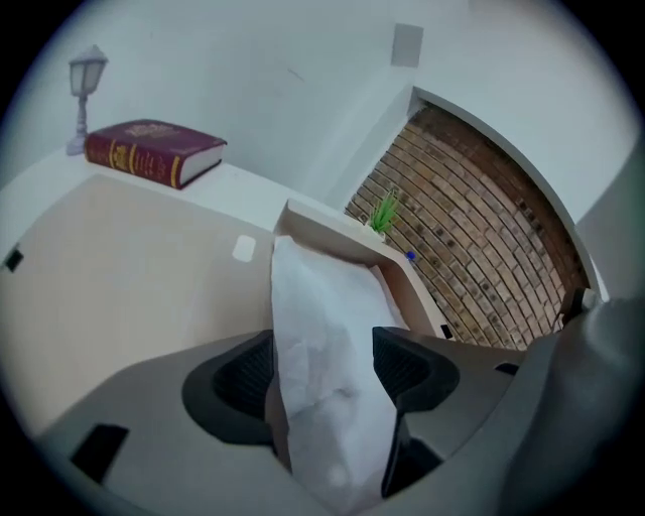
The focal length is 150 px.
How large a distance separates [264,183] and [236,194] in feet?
0.31

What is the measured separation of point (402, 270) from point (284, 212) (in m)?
0.18

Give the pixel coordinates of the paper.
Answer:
(320,332)

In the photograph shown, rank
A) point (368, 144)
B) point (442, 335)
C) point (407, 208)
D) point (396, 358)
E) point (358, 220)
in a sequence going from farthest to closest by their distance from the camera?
point (358, 220), point (407, 208), point (368, 144), point (442, 335), point (396, 358)

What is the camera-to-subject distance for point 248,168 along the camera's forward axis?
517 millimetres

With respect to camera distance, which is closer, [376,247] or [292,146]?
[376,247]

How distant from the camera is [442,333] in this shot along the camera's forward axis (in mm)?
147

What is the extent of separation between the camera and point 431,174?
23.28 inches

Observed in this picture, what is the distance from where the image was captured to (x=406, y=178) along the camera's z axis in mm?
668

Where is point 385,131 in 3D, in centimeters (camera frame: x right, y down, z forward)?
(30.6, -62.1, 59.3)

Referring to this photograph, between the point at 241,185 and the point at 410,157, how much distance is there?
2.641 feet

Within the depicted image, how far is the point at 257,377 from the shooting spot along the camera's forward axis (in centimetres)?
6.5

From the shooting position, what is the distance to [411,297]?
0.18 meters

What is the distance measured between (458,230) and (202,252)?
34.41 inches

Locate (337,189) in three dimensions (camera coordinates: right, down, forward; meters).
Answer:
(0.073, -0.358, 0.766)

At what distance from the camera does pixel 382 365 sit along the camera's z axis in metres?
0.08

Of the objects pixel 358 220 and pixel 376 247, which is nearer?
pixel 376 247

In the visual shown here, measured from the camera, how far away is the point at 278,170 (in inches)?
23.86
